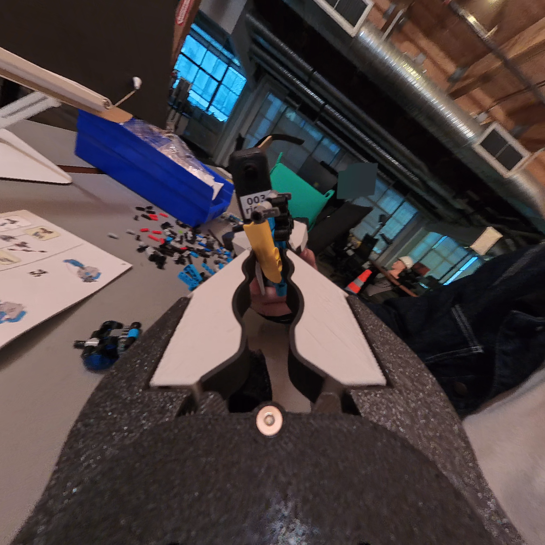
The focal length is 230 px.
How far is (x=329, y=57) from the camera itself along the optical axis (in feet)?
12.85

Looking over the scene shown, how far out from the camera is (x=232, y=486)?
0.04m

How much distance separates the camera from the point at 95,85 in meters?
0.30

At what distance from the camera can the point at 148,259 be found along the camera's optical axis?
0.33 metres

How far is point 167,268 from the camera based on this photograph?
333mm

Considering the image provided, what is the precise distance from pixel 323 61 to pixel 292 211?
435.2cm

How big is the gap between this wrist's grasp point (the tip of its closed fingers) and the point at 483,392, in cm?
35.4

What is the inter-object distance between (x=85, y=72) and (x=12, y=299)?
11.67 inches

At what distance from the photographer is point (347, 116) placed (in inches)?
188.75

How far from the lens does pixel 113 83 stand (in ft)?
1.06

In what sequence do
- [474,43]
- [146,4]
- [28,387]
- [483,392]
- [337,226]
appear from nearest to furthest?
[28,387], [483,392], [146,4], [337,226], [474,43]

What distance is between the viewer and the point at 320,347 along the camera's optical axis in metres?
0.07

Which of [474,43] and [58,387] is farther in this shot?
[474,43]

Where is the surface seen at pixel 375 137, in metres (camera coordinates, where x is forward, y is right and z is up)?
(4.652, 2.105, 2.740)

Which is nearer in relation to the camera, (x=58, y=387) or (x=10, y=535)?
(x=10, y=535)

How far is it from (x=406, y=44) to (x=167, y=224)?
4544 millimetres

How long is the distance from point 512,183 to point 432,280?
86.08 inches

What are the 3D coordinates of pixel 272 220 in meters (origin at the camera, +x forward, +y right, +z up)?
(0.140, 0.000, 0.032)

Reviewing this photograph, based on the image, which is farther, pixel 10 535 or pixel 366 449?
pixel 10 535

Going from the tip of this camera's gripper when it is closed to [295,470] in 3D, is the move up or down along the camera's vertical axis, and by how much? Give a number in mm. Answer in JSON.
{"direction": "down", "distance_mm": 53}

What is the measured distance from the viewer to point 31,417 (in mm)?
137

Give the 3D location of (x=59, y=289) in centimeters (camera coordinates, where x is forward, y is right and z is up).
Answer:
(20.5, -19.1, -1.6)

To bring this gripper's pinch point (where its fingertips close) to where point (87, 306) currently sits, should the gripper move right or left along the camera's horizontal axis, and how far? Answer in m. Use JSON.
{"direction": "left", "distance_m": 0.173}

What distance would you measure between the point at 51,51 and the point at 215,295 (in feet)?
1.21

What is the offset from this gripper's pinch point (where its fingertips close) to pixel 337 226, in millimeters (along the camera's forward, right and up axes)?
(1009, 331, 220)

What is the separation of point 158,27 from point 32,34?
0.713 ft

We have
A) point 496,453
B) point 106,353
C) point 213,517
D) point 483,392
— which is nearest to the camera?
point 213,517
